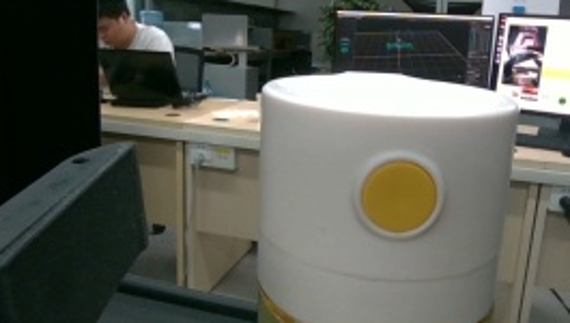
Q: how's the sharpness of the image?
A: a bit soft and low-res
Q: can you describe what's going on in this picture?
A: a big white cylindrical object with a round yellow circle on its side fills the middle of the view, with a dark gripper-like part at the left. behind it are light wood desks with monitors, and a person in a white shirt sits near a black laptop in the upper left.
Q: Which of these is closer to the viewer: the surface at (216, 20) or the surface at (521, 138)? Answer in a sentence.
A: Pretty sure it's the surface at (521, 138).
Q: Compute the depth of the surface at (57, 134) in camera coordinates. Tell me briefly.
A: Roughly 4.1 ft.
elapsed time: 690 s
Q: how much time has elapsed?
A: 690 s
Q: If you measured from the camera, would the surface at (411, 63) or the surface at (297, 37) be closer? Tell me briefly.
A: Closer: the surface at (411, 63)
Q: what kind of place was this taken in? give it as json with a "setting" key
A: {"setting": "office or lab"}
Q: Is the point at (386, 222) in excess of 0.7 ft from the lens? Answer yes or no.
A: No
